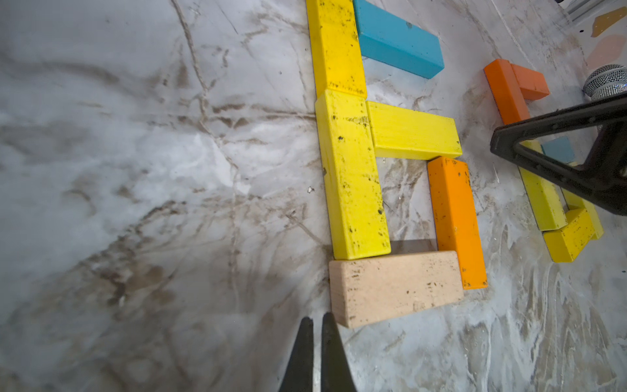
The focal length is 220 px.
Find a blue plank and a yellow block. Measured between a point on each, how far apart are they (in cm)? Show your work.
Blue plank: pixel (395, 42), depth ≈ 16.3 cm
Yellow block: pixel (360, 236), depth ≈ 11.4 cm
Offset across the image ≈ 13.2 cm
Depth offset = 16.3 − 11.4 = 4.9 cm
Distance = √(offset across the image² + depth offset²) = √(13.2² + 4.9²) = 14.1 cm
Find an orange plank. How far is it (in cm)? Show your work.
Location: (449, 177)
Edge pixels: (435, 227), (476, 220)
Apparent size = √((476 − 435)² + (227 − 220)²) = 42 px
True size ≈ 3.1 cm
Depth = focal length × true size / apparent size = 220 × 3.1 / 42 = 16.2 cm
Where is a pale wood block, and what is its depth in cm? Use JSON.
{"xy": [382, 287], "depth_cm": 11.4}
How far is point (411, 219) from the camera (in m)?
0.15
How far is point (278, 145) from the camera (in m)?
0.12
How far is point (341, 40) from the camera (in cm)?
13.8
